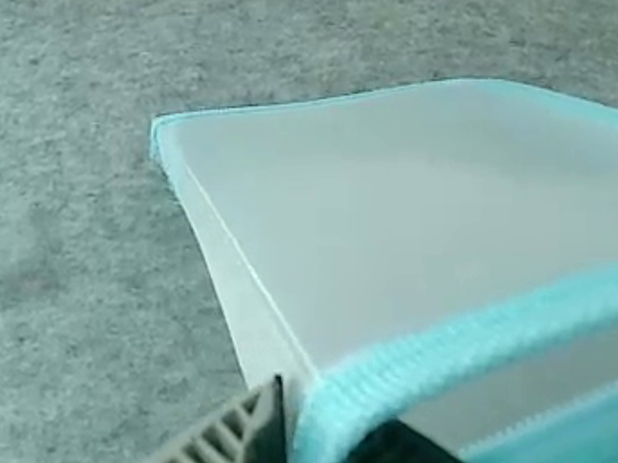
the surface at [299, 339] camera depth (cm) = 14.7
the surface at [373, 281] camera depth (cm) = 16.6
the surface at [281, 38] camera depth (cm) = 33.5
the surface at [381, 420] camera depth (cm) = 11.3
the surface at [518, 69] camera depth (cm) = 31.8
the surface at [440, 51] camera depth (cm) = 32.7
